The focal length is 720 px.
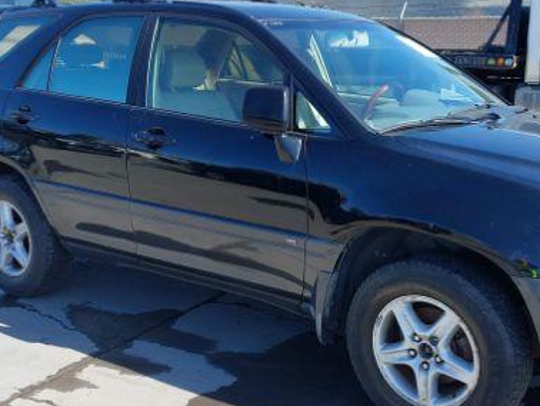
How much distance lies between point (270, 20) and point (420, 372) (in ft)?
6.29

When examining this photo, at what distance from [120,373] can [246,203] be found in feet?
3.70

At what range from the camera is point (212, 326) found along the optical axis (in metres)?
4.36

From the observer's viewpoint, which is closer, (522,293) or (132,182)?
(522,293)

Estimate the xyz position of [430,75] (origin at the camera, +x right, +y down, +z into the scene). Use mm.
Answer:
(922, -735, 4082)

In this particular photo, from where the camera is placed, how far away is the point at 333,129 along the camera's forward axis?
3268mm

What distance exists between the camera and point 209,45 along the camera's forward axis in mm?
3888

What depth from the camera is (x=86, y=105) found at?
4.23 m

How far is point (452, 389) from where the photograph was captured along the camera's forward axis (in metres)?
3.11

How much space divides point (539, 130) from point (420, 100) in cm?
64

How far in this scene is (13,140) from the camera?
4.59 meters

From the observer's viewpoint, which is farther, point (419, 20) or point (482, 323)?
point (419, 20)

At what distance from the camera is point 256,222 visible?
3.50 m

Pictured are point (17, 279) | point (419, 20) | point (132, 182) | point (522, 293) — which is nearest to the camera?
point (522, 293)

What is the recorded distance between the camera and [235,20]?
12.3 ft

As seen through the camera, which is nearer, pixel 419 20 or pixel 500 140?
pixel 500 140

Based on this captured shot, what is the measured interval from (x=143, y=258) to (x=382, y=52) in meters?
1.77

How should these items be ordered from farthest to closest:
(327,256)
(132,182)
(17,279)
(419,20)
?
1. (419,20)
2. (17,279)
3. (132,182)
4. (327,256)

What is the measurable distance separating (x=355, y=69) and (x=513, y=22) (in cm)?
623

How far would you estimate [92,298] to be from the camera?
4864 mm

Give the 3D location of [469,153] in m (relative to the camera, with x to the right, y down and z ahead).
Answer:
(0.85, -0.21, 3.00)

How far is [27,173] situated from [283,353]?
1.93m

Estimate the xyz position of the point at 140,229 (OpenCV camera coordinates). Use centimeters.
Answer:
(-70, 15, 403)
